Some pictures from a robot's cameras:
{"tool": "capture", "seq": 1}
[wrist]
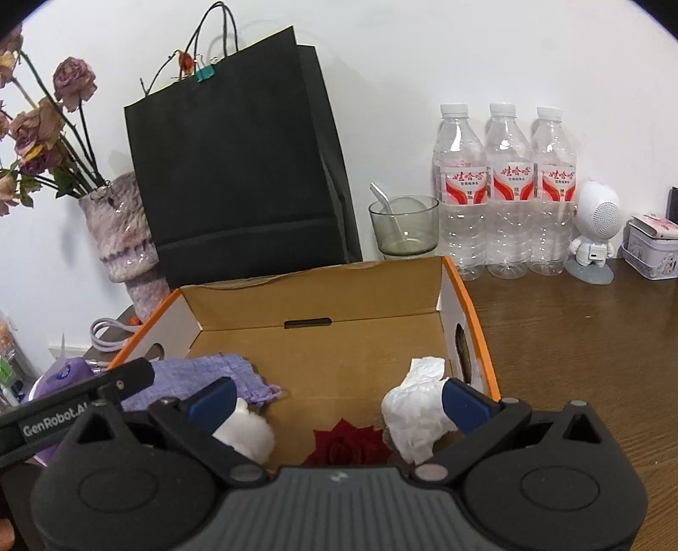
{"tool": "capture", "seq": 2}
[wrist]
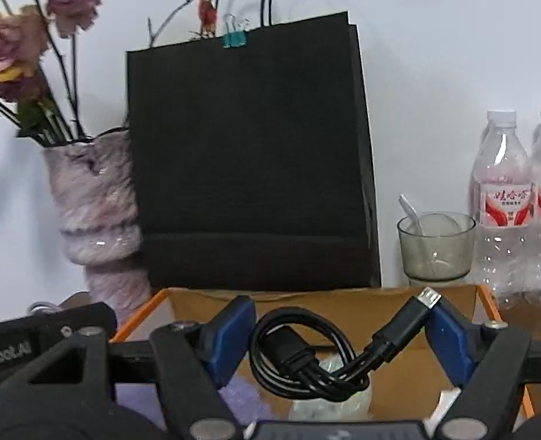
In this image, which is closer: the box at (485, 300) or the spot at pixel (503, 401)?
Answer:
It looks like the spot at pixel (503, 401) is nearer.
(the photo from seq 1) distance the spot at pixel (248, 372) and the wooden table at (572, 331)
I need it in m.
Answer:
My estimate is 0.345 m.
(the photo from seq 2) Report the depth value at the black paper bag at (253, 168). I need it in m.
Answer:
It's roughly 0.410 m from the lens.
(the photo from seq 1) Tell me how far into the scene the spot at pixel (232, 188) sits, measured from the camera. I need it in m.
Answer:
The depth is 0.313 m.
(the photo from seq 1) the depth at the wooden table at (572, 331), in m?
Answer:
I'd estimate 0.273 m.
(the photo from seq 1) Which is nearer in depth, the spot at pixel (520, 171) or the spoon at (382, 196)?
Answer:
the spot at pixel (520, 171)
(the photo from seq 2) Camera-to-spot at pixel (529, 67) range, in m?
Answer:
0.390 m from the camera.
